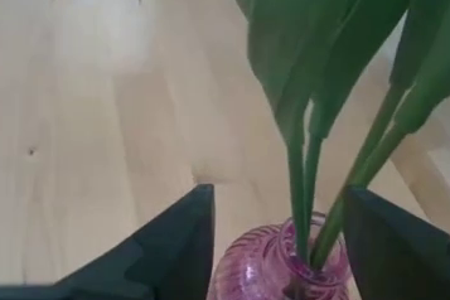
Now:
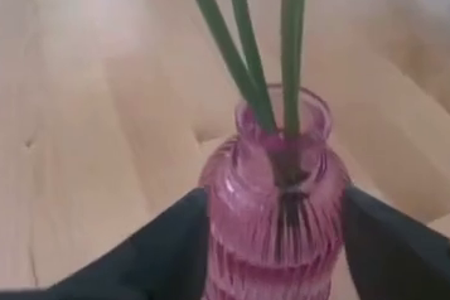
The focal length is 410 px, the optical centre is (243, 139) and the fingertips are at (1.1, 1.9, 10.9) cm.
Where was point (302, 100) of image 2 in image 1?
[338, 243]
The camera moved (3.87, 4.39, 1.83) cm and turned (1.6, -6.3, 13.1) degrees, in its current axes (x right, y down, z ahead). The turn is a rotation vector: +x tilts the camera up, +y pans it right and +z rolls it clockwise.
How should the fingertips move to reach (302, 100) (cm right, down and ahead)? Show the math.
Match in image 1: (338, 243)
Lens distortion: small
Without the rotation = (338, 243) rotated by (-1.6, 6.3, -13.1) degrees = (411, 228)
Shift in y = 228 - 100 = 128 px
Pixels from centre = 228 - 139 = 89 px
Depth = (focal length * move down - pixels from centre * move ahead) / shift = (410 * 4.39 - 89 * 1.83) / 128 = (1799.9 - 162.87) / 128 = 1637.03 / 128 = 12.8 cm
Right of the camera = (x - centre x) * depth / focal length = (302 - 243) * 12.8 / 410 = 1.8 cm
Down from the camera = (y - centre y) * depth / focal length = (100 - 139) * 12.8 / 410 = -1.2 cm
From the fingertips = (right, down, depth) - fingertips = (1.8, -1.2, 12.8) - (1.1, 1.9, 10.9) = (0.7, -3.1, 1.9) cm
If I closed now, would that point be between the fingertips? no
